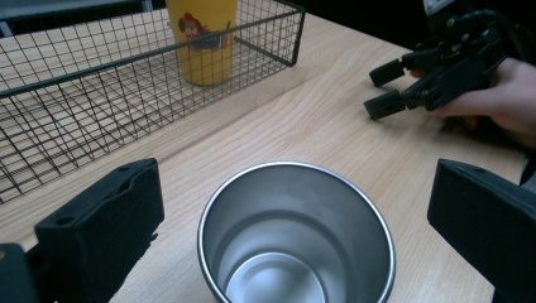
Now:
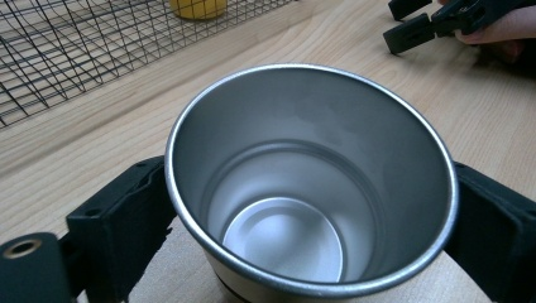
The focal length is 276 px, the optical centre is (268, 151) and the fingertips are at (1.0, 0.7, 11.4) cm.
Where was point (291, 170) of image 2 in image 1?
[285, 232]
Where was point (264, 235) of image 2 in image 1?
[260, 285]
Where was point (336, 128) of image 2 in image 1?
[318, 204]
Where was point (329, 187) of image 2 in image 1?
[314, 247]
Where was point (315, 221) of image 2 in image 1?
[303, 274]
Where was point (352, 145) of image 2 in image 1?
[330, 218]
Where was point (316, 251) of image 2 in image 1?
[303, 300]
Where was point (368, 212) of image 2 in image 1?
[343, 271]
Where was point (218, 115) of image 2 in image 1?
[229, 199]
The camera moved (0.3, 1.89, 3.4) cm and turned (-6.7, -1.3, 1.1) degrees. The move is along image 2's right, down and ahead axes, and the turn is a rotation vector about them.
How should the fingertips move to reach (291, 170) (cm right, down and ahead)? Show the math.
Same point in image 1: (285, 232)
Lens distortion: small
With the camera's turn undone = (285, 232) rotated by (6.7, 1.3, -1.1) degrees = (292, 198)
Parallax in y = 198 − 170 = 28 px
Pixels from centre = 198 − 151 = 47 px
Depth = (focal length × move down − pixels from centre × move ahead) / parallax = (276 × 1.89 − 47 × 3.4) / 28 = (521.64 − 159.8) / 28 = 361.84 / 28 = 12.9 cm
Right of the camera = (x − centre x) × depth / focal length = (291 − 268) × 12.9 / 276 = 1.1 cm
Down from the camera = (y − centre y) × depth / focal length = (170 − 151) × 12.9 / 276 = 0.9 cm
From the fingertips = (right, down, depth) − fingertips = (1.1, 0.9, 12.9) − (1.0, 0.7, 11.4) = (0.1, 0.2, 1.5) cm
Would the fingertips close on that exact spot? maybe
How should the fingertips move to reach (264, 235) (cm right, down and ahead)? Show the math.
Same point in image 1: (260, 285)
Lens distortion: small, but the point shifts too little to triangulate reliably
Depth ≈ 13.1 cm
Right of the camera = (x − centre x) × depth / focal length = (264 − 268) × 13.1 / 276 = -0.2 cm
Down from the camera = (y − centre y) × depth / focal length = (235 − 151) × 13.1 / 276 = 4.0 cm
From the fingertips = (right, down, depth) − fingertips = (-0.2, 4.0, 13.1) − (1.0, 0.7, 11.4) = (-1.2, 3.3, 1.7) cm
Would the fingertips close on that exact spot? no
